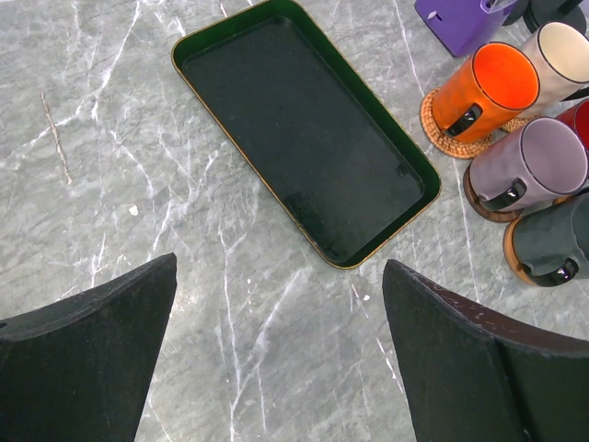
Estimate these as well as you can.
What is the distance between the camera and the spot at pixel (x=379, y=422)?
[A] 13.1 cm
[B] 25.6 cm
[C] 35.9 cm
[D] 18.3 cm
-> C
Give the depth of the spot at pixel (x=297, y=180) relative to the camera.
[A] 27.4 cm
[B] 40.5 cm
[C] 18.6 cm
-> B
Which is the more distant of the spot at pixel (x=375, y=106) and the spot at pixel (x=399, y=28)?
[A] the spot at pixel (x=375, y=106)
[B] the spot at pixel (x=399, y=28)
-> B
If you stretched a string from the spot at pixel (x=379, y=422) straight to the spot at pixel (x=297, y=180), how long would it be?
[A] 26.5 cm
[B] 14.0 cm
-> A
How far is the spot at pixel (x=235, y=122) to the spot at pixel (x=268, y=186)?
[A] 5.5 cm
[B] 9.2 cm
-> B
